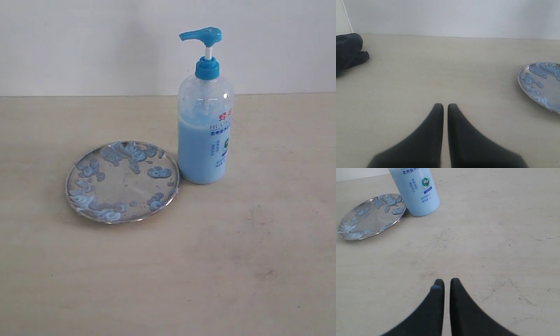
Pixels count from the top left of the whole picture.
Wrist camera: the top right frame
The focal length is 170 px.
Looking through the camera, the plate at (x=541, y=85) is about 0.409 metres away.
When the point at (x=411, y=117) and the point at (x=507, y=26) are compared by distance to the camera, the closer is the point at (x=411, y=117).
Of the two, the point at (x=546, y=79) and the point at (x=394, y=31), the farther is the point at (x=394, y=31).
